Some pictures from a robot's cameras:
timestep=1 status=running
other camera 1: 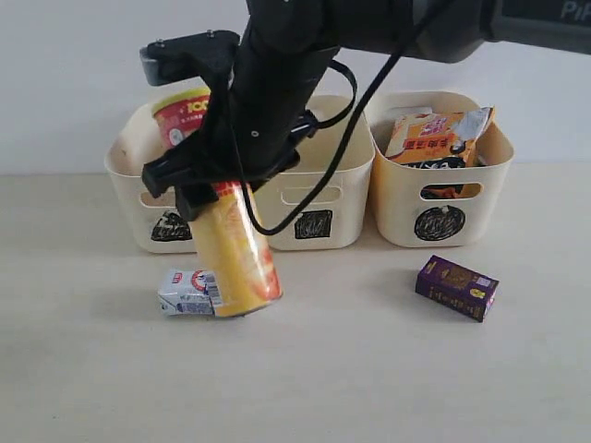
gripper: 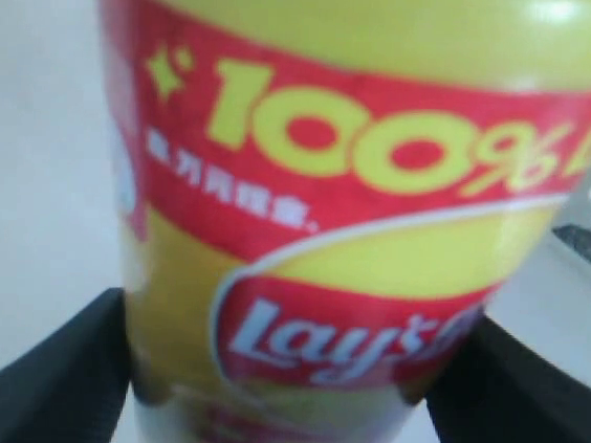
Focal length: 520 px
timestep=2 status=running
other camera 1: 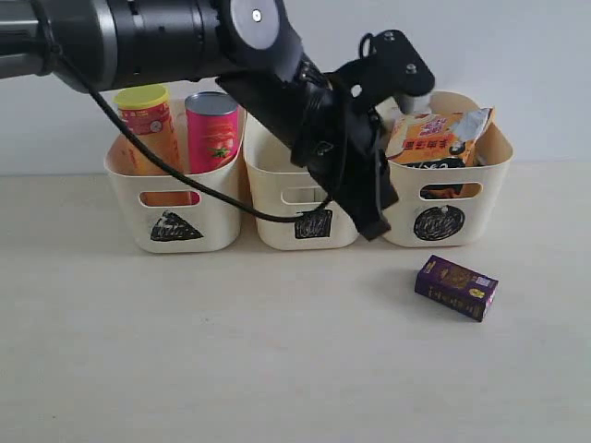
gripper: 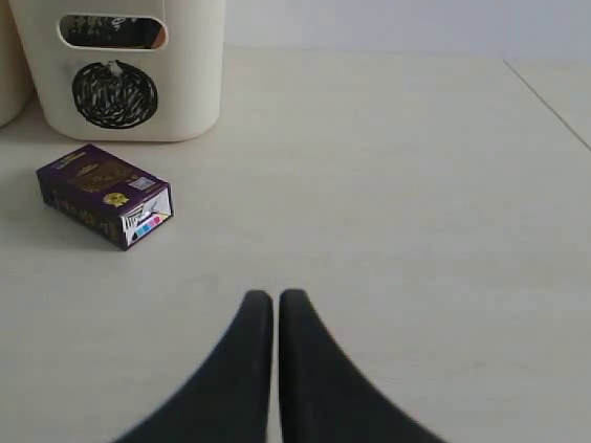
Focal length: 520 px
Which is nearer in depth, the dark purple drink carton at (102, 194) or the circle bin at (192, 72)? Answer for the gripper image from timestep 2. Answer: Of the two, the dark purple drink carton at (102, 194) and the circle bin at (192, 72), the one nearest the camera is the dark purple drink carton.
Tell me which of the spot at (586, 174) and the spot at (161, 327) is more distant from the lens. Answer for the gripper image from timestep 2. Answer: Of the pair the spot at (586, 174) and the spot at (161, 327), the one farther out is the spot at (586, 174).
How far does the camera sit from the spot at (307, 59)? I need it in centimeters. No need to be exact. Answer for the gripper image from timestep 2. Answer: From the lens, the spot at (307, 59) is about 64 centimeters away.
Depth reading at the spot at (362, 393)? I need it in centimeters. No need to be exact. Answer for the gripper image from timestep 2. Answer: Measured from the camera, the spot at (362, 393) is 8 centimeters away.
